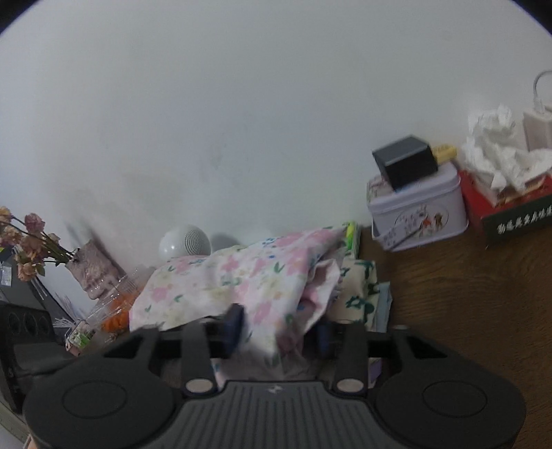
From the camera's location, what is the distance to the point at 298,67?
262 mm

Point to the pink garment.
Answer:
(242, 280)

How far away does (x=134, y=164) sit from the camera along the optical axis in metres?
0.449

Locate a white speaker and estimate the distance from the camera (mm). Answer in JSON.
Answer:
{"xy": [185, 242], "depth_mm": 375}

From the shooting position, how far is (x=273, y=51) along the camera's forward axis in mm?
257

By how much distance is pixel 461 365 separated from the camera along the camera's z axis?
5.5 centimetres

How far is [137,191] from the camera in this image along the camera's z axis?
493 millimetres

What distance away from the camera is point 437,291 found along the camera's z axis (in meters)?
0.202

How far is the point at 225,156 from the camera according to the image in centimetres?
37.5

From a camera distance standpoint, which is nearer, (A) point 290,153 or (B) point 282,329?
(B) point 282,329

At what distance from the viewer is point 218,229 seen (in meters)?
0.467

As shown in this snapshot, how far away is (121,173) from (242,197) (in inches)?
12.11

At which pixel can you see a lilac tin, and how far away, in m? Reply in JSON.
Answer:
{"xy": [417, 211], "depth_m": 0.240}

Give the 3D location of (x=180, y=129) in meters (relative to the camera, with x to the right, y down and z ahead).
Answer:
(-0.156, -0.199, 0.370)

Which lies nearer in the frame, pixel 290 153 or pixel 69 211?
pixel 290 153

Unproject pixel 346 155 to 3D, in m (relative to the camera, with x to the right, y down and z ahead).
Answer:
(0.092, -0.123, 0.312)

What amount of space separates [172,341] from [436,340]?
189 mm

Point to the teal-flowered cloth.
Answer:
[359,294]

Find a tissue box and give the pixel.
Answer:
[511,197]

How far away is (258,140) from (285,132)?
4.2 centimetres

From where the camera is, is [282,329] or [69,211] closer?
[282,329]

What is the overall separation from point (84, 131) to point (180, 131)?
32.4 centimetres
